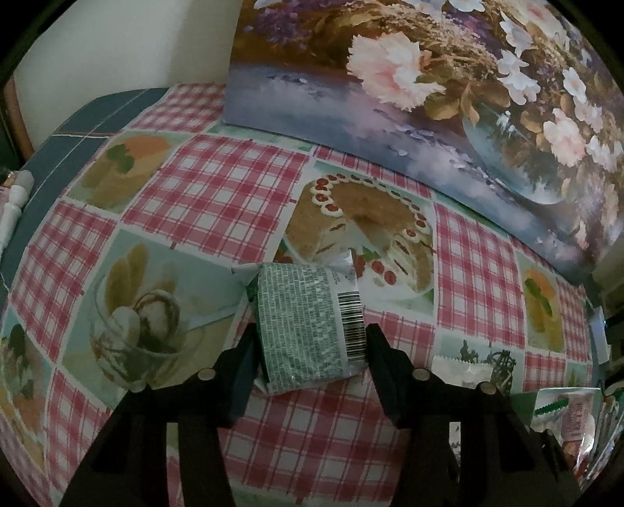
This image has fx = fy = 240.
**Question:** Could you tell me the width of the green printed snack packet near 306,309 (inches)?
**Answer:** Around 1.9 inches.

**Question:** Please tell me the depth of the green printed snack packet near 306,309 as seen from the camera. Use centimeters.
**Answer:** Around 10.7 centimeters.

